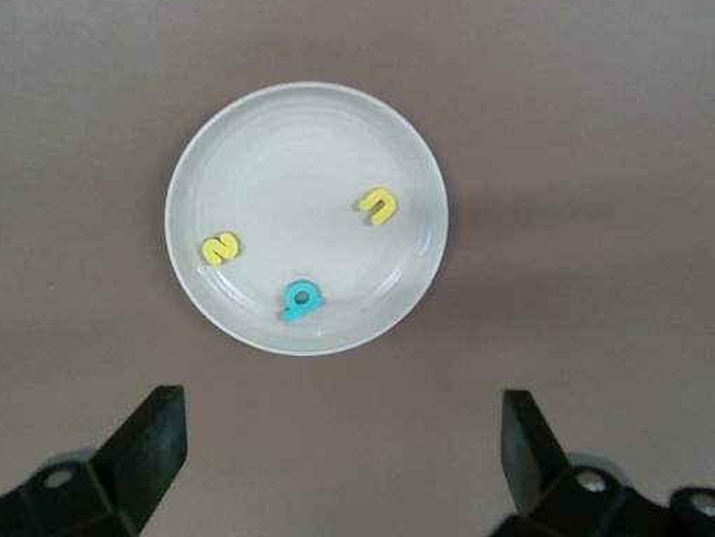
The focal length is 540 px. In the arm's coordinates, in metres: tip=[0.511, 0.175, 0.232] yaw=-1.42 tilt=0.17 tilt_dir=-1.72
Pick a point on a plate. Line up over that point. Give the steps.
Plate: pixel (307, 215)
Where the gripper would land: (314, 232)
Gap right in the image ≈ -0.005 m
Gap up in the image ≈ 0.013 m
Image right, in the arm's axes = (cos(yaw), sin(yaw)) = (cos(-1.42), sin(-1.42)) = (0.150, -0.989)
Image up, in the arm's axes = (-sin(yaw), cos(yaw)) = (0.989, 0.150)
Move = gap right × image right + gap up × image up = -0.005 × (0.150, -0.989) + 0.013 × (0.989, 0.150) = (0.012, 0.007) m
Target = tip + move = (0.511, 0.175) + (0.012, 0.007) = (0.523, 0.182) m
Distance to move = √(0.012² + 0.007²) = 0.014 m
Lined up to begin with (within 0.02 m)? 0.014 < 0.02, so yes
